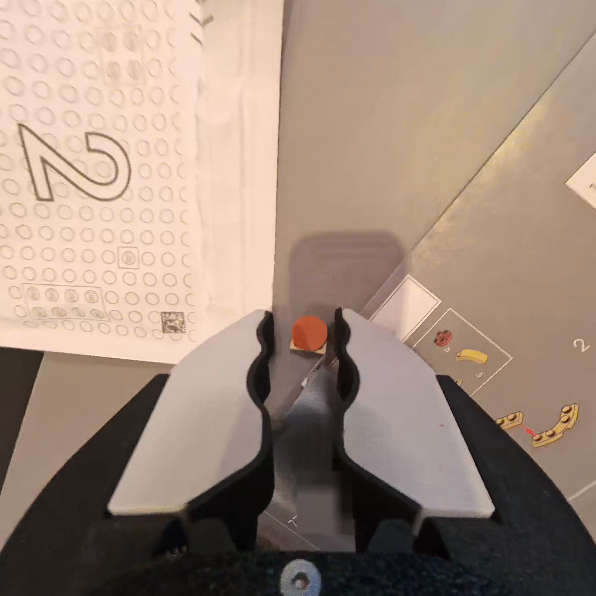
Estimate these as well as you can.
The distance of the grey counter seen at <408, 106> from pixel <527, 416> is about 12.8 cm.
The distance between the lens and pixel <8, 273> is 16.1 cm.
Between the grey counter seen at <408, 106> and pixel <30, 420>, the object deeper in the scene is pixel <30, 420>.
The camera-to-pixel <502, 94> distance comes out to 12.5 cm.
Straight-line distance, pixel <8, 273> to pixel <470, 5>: 20.3 cm.
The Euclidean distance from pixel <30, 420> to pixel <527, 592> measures 26.3 cm.
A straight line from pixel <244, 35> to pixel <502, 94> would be 8.7 cm long.
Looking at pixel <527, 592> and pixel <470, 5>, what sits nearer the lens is pixel <527, 592>.
